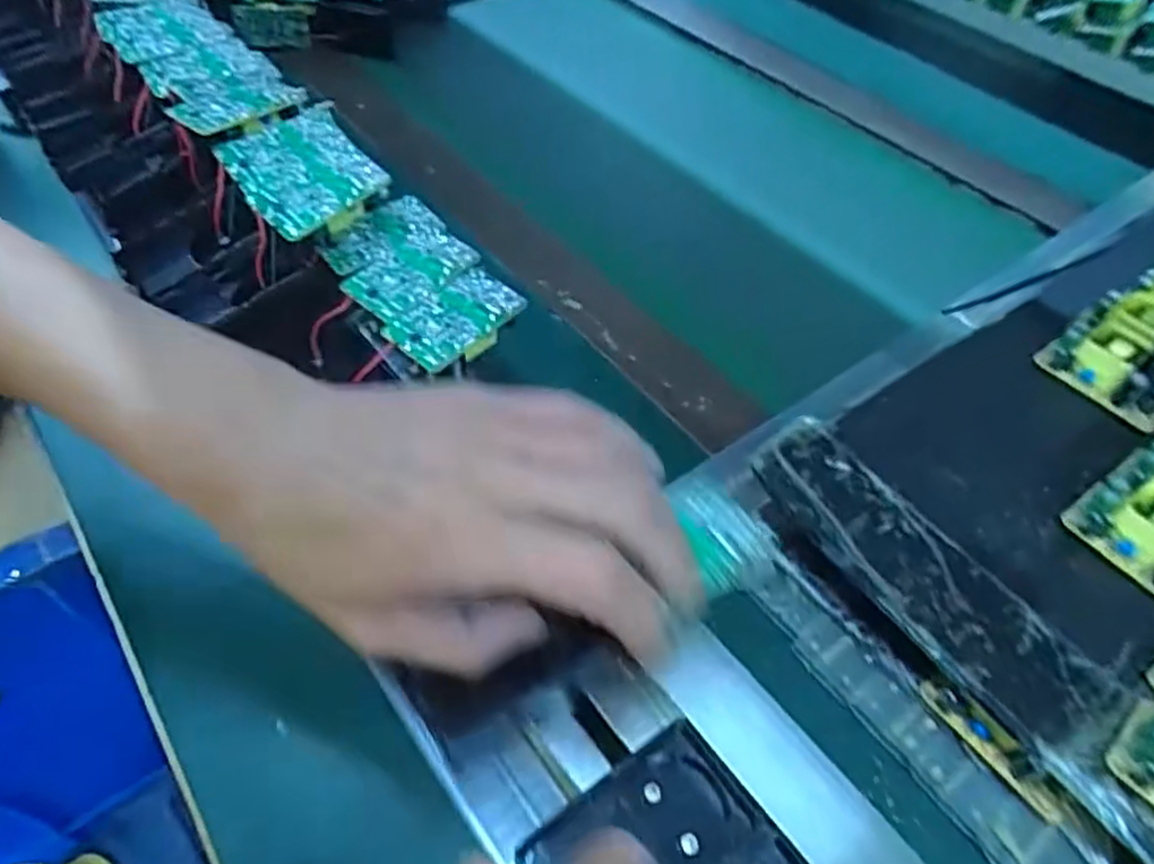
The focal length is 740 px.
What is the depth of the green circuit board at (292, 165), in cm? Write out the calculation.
Opposite edges: (263, 125), (331, 225)
Actual span ~ 6.3 cm
Apparent span = sqrt((331 - 263)**2 + (225 - 125)**2) = 121 px
Distance from the camera = focal length * actual span / apparent span = 740 * 6.3 / 121 = 38.5 cm
